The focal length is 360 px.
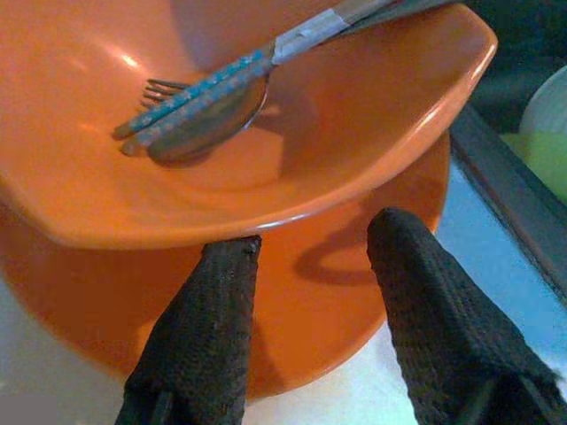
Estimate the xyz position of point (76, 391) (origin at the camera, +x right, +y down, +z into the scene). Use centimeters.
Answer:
(-6.9, 5.8, 11.7)

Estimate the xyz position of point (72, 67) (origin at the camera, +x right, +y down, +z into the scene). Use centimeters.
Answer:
(-8.9, -6.1, 14.7)

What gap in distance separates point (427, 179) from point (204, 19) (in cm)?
12.7

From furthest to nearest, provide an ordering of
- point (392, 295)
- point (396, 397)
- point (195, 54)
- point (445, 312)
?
point (195, 54)
point (396, 397)
point (392, 295)
point (445, 312)

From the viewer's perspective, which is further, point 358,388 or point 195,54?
point 195,54

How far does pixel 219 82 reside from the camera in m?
0.150

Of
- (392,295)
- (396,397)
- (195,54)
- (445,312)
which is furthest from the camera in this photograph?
(195,54)

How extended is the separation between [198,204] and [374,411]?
0.092 meters

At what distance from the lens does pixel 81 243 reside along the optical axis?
80mm

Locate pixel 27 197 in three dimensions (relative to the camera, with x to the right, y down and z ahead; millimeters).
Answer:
(-61, -4, 84)

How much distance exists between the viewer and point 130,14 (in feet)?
0.525

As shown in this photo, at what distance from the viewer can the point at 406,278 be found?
76mm

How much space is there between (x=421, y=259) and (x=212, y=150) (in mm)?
110

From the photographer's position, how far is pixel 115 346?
0.111m

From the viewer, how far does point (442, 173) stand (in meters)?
0.161

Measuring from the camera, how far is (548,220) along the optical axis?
159 millimetres

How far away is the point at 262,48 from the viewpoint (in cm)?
14.7

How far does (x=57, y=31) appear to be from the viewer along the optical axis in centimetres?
14.3

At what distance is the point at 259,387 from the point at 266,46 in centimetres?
12.8

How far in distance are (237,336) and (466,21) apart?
0.126 m

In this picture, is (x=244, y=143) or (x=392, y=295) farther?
(x=244, y=143)

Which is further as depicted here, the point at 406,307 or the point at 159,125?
the point at 159,125

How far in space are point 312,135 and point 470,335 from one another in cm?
11.6
